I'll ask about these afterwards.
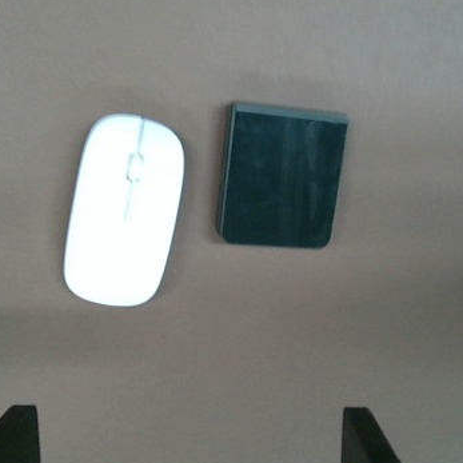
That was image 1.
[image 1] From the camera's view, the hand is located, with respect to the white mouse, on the right.
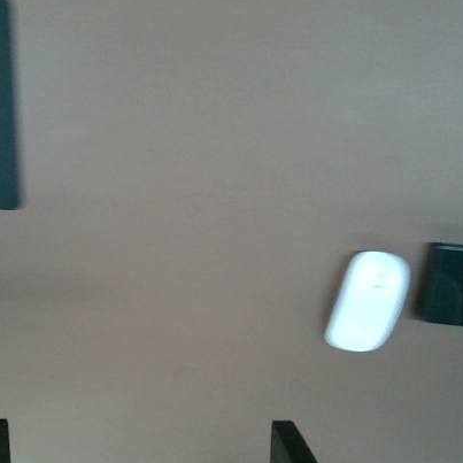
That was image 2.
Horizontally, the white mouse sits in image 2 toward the right.
